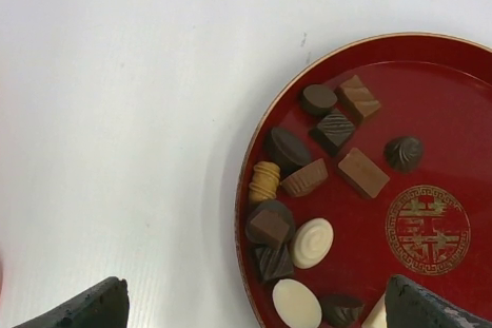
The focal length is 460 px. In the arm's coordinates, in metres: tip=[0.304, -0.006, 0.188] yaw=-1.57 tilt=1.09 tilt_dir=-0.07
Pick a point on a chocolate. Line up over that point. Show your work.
Chocolate: at (312, 242)
Spot straight below the gripper: (227, 305)
Error right in the image ≈ 0.059 m
Error up in the image ≈ 0.044 m
Image right, in the arm's axes = (cos(yaw), sin(yaw)) = (cos(-1.57), sin(-1.57)) = (0.001, -1.000)
Image up, in the arm's axes = (-sin(yaw), cos(yaw)) = (1.000, 0.001)
Move = error right × image right + error up × image up = 0.059 × (0.001, -1.000) + 0.044 × (1.000, 0.001) = (0.044, -0.059) m
Goal = tip + move = (0.304, -0.006) + (0.044, -0.059) = (0.348, -0.065) m
Distance to move = √(0.044² + (-0.059)²) = 0.074 m
Lined up before the move (within 0.02 m)? 0.074 ≥ 0.02, so no
